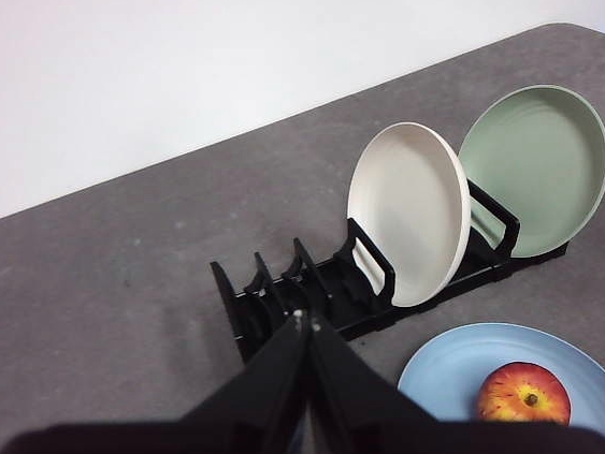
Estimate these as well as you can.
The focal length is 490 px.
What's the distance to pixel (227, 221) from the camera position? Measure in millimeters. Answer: 721
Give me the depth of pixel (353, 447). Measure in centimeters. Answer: 7.2
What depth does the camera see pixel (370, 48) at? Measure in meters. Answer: 0.925
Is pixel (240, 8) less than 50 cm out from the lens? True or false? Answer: false
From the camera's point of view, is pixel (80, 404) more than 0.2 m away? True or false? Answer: true
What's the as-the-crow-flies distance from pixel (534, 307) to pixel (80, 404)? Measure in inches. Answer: 19.6
